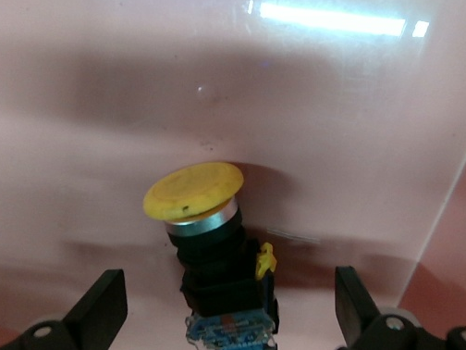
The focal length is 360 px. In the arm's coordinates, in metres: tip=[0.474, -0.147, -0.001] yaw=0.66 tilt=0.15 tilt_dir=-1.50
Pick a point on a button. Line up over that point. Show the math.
Button: pixel (212, 257)
Where the gripper would land: (231, 286)
Offset right in the image ≈ -0.002 m
Offset up in the image ≈ 0.028 m
Image right, in the arm's axes = (cos(yaw), sin(yaw)) = (cos(0.66), sin(0.66)) = (0.790, 0.613)
Image up, in the arm's axes = (-sin(yaw), cos(yaw)) = (-0.613, 0.790)
Move = offset right × image right + offset up × image up = -0.002 × (0.790, 0.613) + 0.028 × (-0.613, 0.790) = (-0.019, 0.021) m
Goal = tip + move = (0.474, -0.147) + (-0.019, 0.021) = (0.455, -0.126) m
Distance to move = √((-0.019)² + 0.021²) = 0.028 m
Lined up already (within 0.02 m)? 0.028 ≥ 0.02, so no
